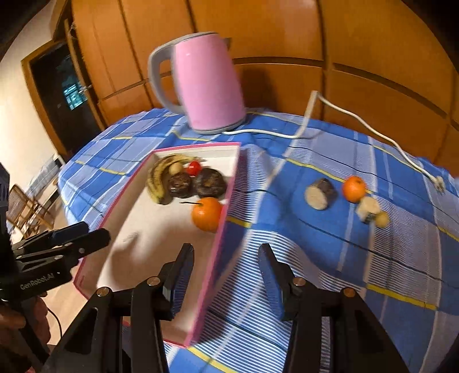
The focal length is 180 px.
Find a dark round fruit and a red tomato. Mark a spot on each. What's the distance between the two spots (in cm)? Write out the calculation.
Dark round fruit: pixel (209, 182), depth ≈ 23.4 cm
Red tomato: pixel (193, 166), depth ≈ 27.5 cm
Gap across the image ≈ 4.2 cm
Depth gap = 27.5 - 23.4 = 4.1 cm
Distance = sqrt(gap across the image^2 + depth gap^2) = sqrt(4.2^2 + 4.1^2) = 5.9 cm
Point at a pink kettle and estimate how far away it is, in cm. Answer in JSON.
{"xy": [206, 82], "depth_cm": 29.5}
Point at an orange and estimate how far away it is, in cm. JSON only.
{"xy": [354, 187], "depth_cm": 19.2}
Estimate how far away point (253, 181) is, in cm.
23.5
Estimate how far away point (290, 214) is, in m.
0.204
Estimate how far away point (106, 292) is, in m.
0.062
